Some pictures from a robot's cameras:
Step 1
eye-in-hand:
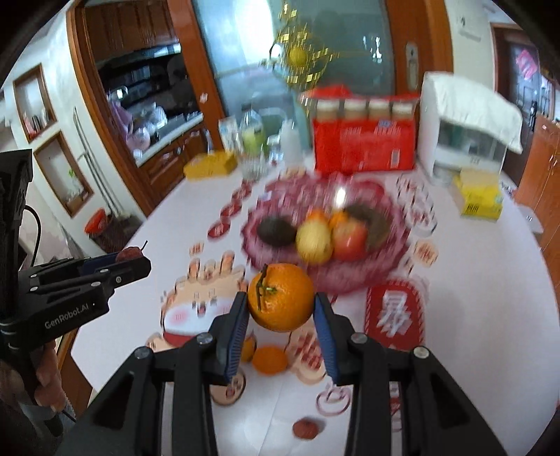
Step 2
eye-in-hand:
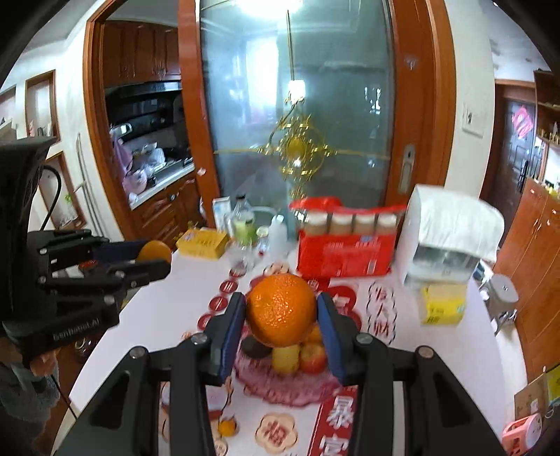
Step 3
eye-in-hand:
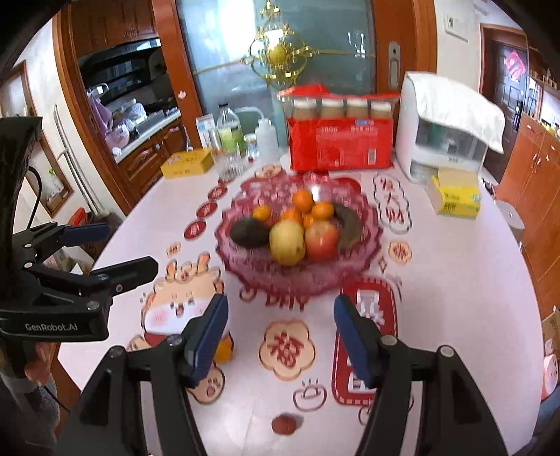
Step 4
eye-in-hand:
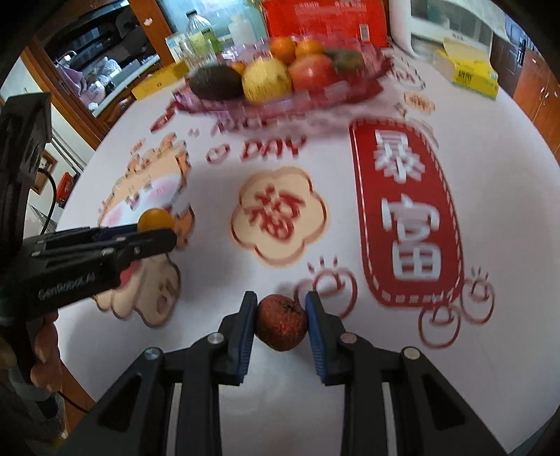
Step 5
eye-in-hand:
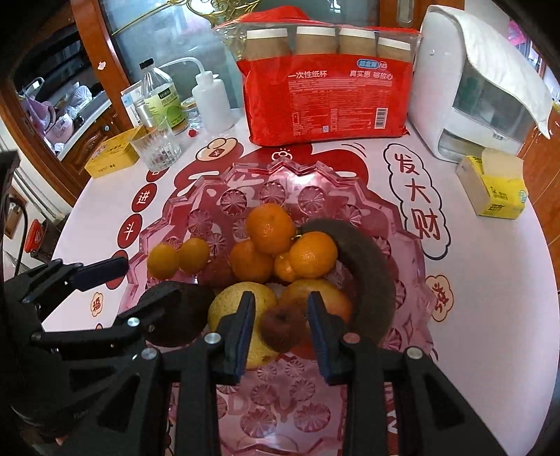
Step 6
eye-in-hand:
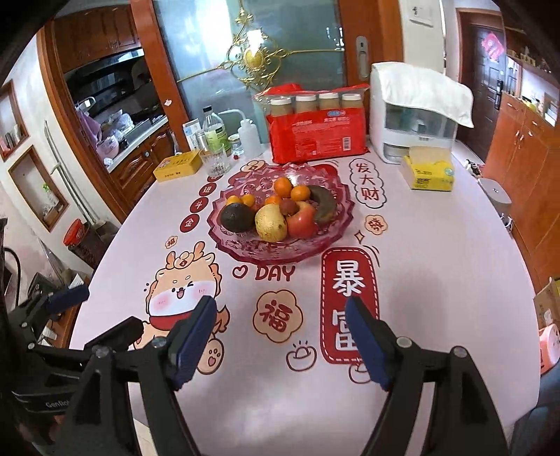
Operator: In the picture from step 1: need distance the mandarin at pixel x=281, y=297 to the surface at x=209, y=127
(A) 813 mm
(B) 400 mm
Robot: A
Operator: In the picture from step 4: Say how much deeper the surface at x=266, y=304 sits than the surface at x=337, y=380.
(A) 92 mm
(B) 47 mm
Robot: B
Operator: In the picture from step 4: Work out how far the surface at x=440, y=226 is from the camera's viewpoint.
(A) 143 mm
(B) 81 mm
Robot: A
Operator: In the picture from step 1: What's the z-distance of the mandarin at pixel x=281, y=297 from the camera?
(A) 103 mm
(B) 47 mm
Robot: A
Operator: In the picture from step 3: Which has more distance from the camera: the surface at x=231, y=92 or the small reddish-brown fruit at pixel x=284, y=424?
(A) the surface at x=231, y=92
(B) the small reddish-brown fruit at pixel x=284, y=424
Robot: A
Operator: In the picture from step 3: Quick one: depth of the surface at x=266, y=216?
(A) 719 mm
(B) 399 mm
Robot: B
